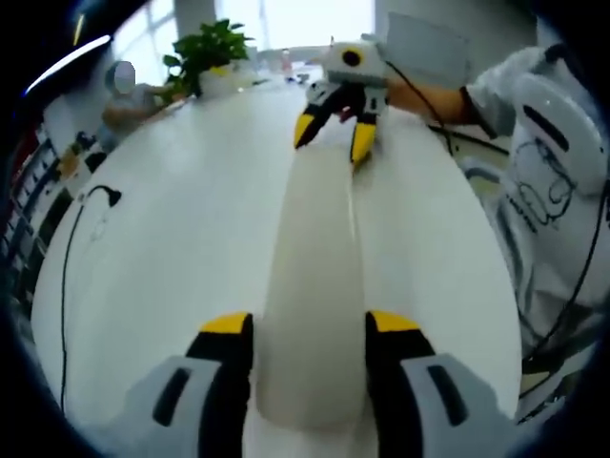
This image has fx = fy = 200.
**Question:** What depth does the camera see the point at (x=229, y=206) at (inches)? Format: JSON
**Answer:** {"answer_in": 7.9}

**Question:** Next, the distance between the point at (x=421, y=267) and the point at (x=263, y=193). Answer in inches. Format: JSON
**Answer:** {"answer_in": 6.8}

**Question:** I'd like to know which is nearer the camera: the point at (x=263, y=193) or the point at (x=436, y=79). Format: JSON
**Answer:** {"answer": "point at (x=263, y=193)"}

